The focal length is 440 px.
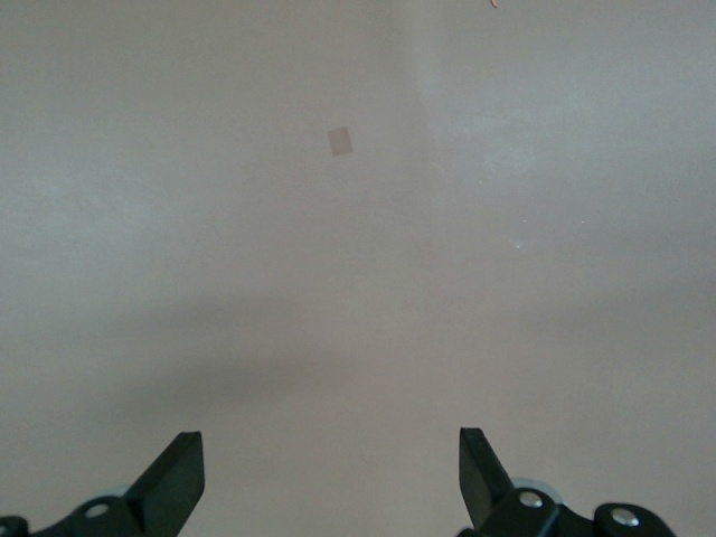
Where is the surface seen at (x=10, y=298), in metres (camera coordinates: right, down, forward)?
(-0.426, 0.030, 0.522)

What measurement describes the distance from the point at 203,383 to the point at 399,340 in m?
0.25

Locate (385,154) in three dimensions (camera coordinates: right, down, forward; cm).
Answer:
(2.8, -13.8, 50.4)

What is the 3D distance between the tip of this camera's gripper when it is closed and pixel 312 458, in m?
0.44

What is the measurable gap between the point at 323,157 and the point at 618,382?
1.526ft

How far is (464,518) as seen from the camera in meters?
0.58

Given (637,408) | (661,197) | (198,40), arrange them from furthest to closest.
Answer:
(637,408) → (661,197) → (198,40)

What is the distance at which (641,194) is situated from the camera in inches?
20.27

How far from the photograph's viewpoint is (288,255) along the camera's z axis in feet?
1.71

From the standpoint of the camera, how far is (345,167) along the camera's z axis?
0.51 meters

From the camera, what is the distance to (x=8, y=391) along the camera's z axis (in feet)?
1.77

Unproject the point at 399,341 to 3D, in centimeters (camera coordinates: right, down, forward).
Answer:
(4.8, 8.5, 53.9)

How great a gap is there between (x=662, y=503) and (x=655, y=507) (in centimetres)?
1.1

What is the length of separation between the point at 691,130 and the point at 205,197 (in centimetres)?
57.7

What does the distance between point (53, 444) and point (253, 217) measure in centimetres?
39.4

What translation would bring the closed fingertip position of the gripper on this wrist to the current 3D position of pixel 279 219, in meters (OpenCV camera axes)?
(-0.087, -0.126, 0.349)

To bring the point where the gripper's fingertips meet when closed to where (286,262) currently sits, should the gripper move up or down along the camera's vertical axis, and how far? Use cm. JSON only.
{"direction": "up", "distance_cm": 7.6}

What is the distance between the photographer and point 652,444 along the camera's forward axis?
0.57 metres

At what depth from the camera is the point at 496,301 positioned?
20.96 inches

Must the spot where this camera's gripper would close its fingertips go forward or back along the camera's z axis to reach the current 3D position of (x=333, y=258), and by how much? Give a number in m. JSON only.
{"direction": "forward", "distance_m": 0.357}

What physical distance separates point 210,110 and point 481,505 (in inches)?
19.44

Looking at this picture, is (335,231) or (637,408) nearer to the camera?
(335,231)

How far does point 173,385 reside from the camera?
543 mm

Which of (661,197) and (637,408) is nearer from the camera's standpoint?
(661,197)

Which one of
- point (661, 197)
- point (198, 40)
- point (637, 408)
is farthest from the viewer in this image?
point (637, 408)

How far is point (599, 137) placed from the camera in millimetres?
504

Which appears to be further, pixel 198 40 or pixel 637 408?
pixel 637 408
